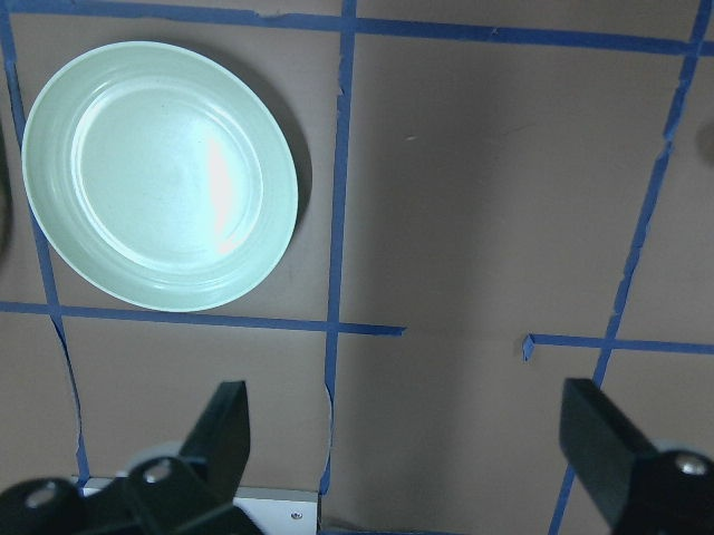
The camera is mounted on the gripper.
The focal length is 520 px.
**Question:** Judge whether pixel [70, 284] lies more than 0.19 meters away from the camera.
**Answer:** Yes

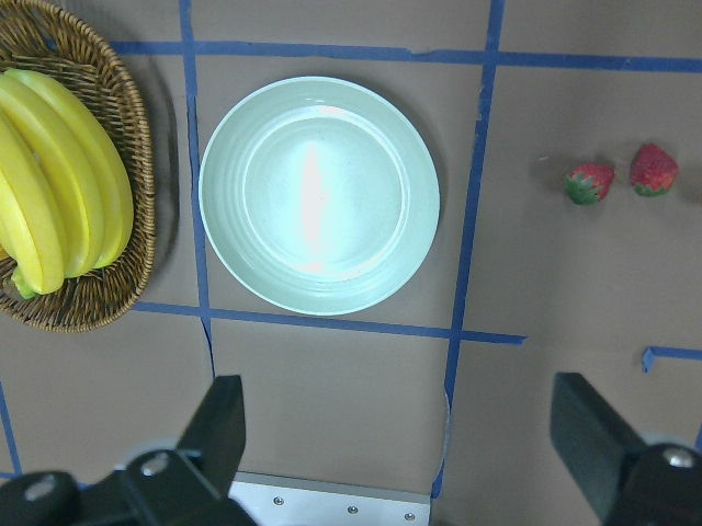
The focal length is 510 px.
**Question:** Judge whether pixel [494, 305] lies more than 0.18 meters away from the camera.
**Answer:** Yes

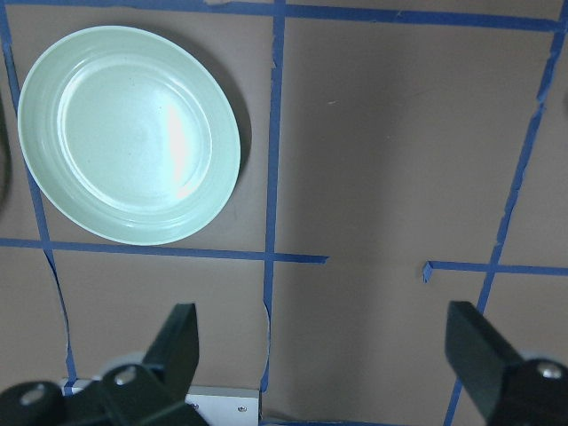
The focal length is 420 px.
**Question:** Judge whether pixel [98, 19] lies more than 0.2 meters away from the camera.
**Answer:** Yes

